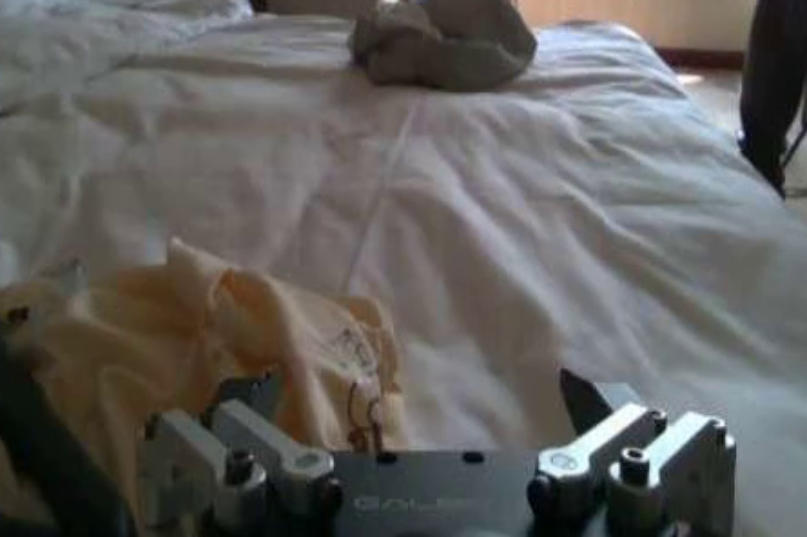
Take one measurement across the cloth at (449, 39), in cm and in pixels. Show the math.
Real span ≈ 28.5 cm
Edge pixels: (375, 82), (510, 5)
Span in pixels = √((510 − 375)² + (82 − 5)²) = 155 px
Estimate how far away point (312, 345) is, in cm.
31.9
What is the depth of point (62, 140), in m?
0.748
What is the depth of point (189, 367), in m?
0.363
